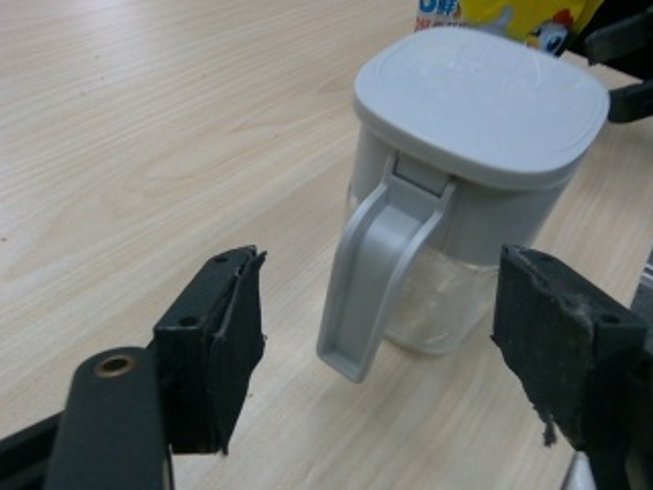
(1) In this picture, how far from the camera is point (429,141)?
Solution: 12.8 cm
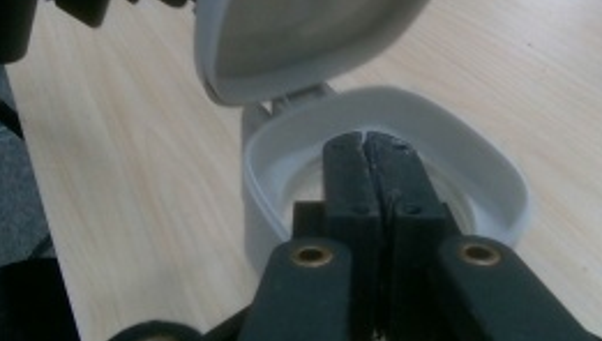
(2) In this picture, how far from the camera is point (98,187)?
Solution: 27.6 cm
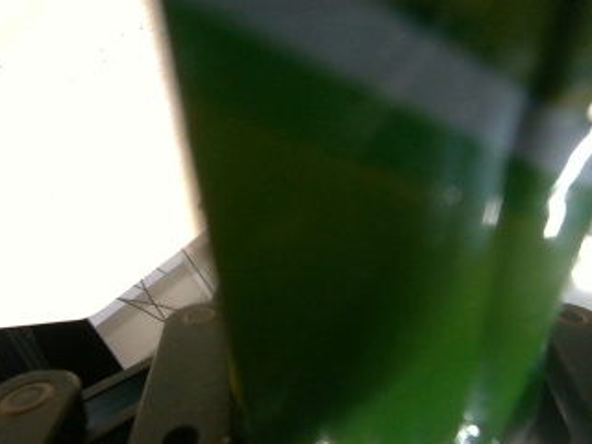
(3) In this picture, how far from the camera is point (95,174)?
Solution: 27.2 cm
